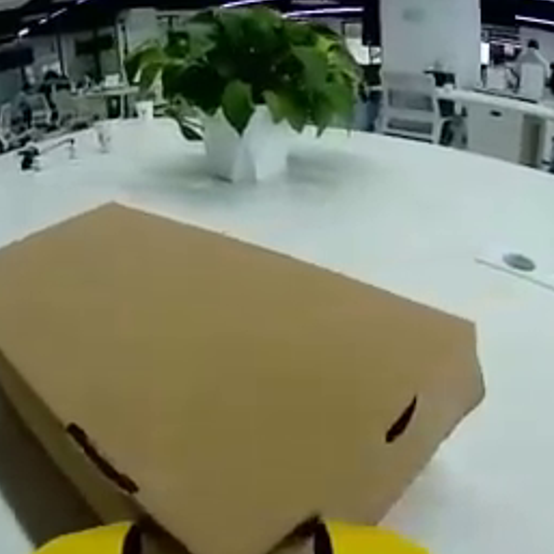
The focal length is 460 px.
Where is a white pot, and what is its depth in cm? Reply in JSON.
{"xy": [248, 158], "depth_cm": 69.0}
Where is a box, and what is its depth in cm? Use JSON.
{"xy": [229, 391], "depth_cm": 15.1}
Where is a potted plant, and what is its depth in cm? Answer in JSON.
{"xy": [244, 72], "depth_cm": 57.7}
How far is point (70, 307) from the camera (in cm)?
21.0
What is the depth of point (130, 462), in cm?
12.9
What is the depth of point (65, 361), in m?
0.175
